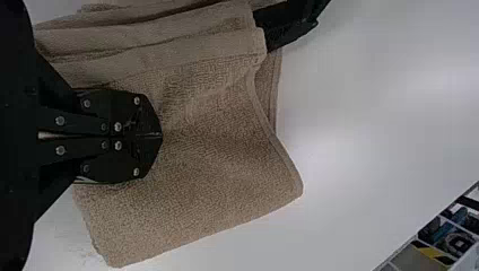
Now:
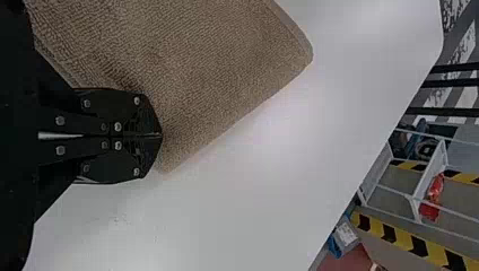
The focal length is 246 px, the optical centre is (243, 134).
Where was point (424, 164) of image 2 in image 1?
[452, 258]
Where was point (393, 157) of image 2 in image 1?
[418, 239]
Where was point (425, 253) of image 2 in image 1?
out of view
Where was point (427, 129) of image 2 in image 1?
[467, 220]
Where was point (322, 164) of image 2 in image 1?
[322, 254]
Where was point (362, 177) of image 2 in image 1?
out of view
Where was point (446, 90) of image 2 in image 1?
out of view
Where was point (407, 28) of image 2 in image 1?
[457, 137]
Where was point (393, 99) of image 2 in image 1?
[421, 205]
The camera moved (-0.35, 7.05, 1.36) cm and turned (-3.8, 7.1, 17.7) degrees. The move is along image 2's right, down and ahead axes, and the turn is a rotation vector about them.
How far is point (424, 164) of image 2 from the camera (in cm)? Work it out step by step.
In image 1: (452, 258)
Lens distortion: small
Corrected for the turn = (452, 258) rotated by (3.8, -7.1, -17.7) degrees = (422, 172)
Shift in y = 172 - 164 = 8 px, too small to triangulate
Estimated depth ≈ 202.2 cm
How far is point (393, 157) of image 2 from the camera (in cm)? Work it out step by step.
In image 1: (418, 239)
Lens distortion: small
Corrected for the turn = (418, 239) rotated by (3.8, -7.1, -17.7) degrees = (392, 165)
Shift in y = 165 - 157 = 8 px, too small to triangulate
Estimated depth ≈ 217.9 cm
